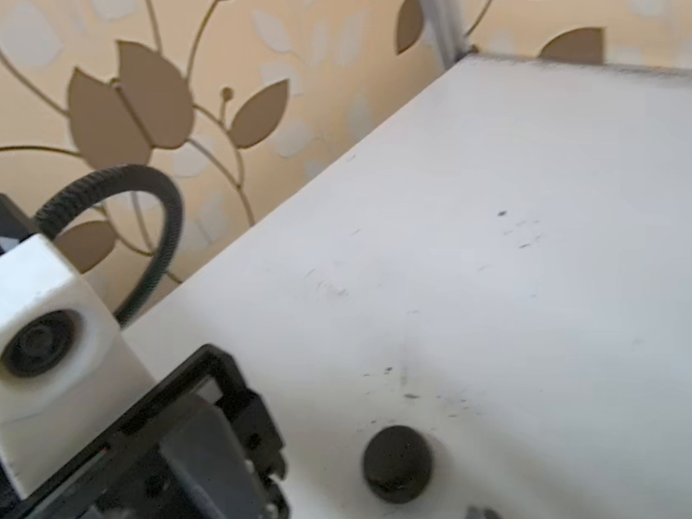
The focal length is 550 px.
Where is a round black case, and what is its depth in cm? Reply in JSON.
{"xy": [397, 462], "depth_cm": 36.7}
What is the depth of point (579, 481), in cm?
33.1
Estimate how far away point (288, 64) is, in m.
0.755
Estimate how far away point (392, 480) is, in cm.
36.0
